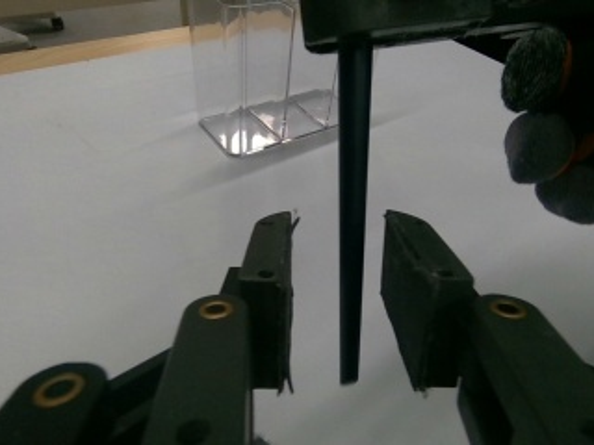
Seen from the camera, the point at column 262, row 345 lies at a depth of 3 inches.
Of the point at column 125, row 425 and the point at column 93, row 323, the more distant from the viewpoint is the point at column 93, row 323.
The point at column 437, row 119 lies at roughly 14 inches from the camera.
